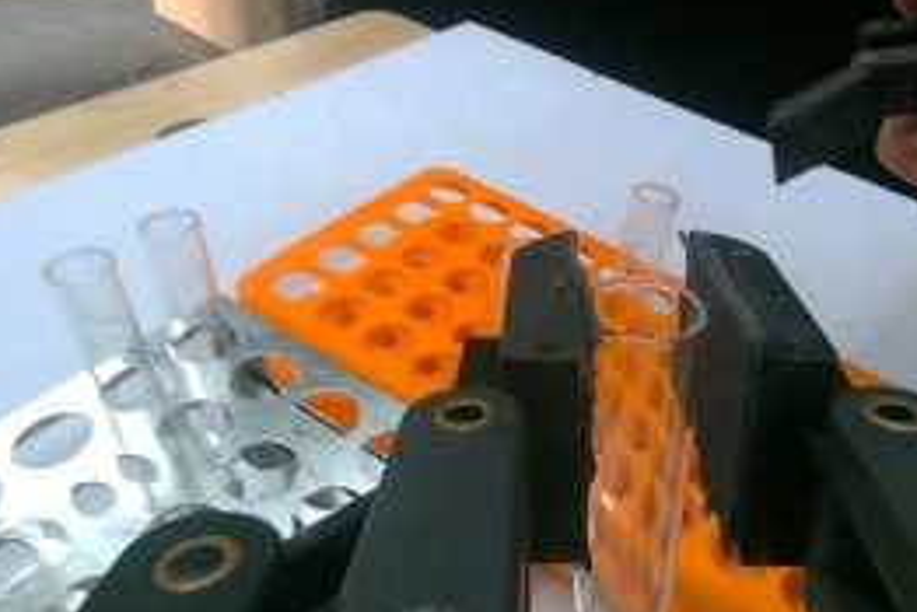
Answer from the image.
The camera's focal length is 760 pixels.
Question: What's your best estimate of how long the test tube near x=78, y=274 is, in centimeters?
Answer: 4.5 cm.

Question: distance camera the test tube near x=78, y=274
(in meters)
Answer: The test tube near x=78, y=274 sits about 0.180 m away.

